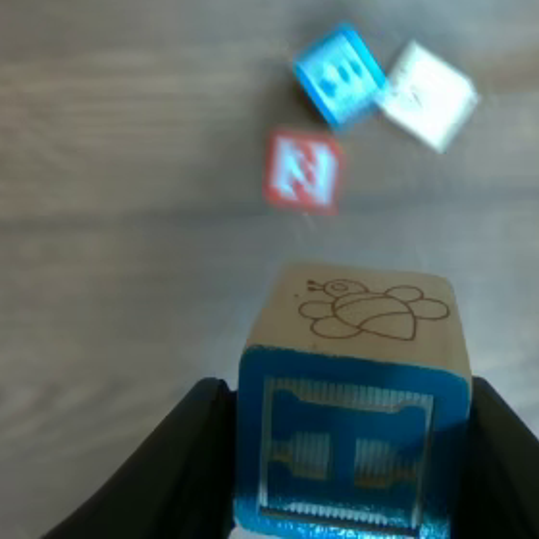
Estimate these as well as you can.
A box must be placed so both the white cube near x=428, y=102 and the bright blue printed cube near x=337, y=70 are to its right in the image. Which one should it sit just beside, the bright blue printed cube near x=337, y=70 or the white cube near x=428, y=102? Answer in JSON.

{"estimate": "the bright blue printed cube"}

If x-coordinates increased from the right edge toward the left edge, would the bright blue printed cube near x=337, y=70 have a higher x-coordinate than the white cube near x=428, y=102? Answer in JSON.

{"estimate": "yes"}

